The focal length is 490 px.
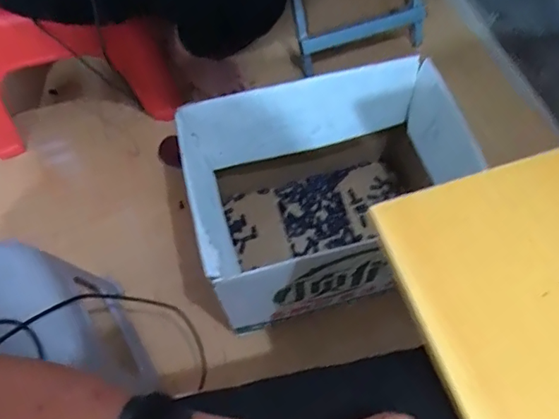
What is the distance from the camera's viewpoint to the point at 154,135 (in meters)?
1.04

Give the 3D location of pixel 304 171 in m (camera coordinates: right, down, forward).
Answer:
(0.049, -0.074, 0.971)

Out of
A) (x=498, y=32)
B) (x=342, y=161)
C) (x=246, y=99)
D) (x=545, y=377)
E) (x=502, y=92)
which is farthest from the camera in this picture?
(x=498, y=32)

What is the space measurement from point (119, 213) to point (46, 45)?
31.5 centimetres

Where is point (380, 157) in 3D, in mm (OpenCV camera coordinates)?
(198, -102, 974)

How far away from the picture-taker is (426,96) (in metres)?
0.77

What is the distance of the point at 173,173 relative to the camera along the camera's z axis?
991 millimetres

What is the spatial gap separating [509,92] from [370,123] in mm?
229

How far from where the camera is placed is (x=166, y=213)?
94.6cm

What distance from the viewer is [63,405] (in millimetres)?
267

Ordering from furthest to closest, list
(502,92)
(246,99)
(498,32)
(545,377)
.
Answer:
(498,32), (502,92), (246,99), (545,377)

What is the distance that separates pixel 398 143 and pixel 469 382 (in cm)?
67.2

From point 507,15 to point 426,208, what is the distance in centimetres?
94.8

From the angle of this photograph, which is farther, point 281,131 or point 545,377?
point 281,131

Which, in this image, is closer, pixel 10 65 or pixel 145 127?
pixel 10 65

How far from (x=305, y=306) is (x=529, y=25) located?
0.78m

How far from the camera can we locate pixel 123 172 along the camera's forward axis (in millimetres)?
990

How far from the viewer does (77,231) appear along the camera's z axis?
918 mm

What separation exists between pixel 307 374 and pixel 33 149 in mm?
944

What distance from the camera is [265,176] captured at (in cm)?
95.2

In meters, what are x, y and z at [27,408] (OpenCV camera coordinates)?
(-0.134, 0.106, 0.262)

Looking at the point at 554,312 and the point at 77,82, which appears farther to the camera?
the point at 77,82

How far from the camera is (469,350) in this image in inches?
13.09
